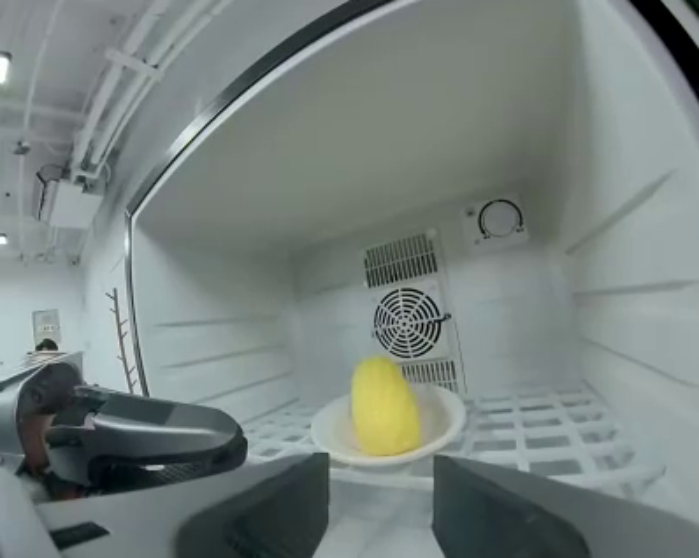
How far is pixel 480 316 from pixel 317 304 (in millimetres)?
217

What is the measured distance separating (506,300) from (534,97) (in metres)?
0.188

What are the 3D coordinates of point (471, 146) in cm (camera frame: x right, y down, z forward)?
(9.9, -11.5, 20.3)

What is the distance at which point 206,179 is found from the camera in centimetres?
21.1

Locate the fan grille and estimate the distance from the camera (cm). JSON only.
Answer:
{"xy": [406, 320], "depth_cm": 29.9}

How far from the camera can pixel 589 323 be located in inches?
6.33

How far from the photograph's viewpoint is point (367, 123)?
0.179 meters

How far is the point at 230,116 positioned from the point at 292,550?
8.82 inches

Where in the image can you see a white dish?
[436,432]

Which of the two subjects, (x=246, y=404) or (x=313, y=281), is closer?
(x=246, y=404)

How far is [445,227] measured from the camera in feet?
0.942

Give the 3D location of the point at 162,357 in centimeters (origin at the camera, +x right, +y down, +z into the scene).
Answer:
(-18.5, 6.9, 22.9)

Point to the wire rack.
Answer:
(568, 425)

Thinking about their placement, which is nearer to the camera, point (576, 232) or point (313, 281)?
point (576, 232)

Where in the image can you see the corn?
[383, 407]

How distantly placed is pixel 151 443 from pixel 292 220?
0.849 feet

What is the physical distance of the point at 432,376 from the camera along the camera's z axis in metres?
0.280

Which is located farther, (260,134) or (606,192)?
(260,134)

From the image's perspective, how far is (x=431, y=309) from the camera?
0.287 metres

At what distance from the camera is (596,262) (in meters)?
0.140

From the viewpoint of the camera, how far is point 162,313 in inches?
9.51
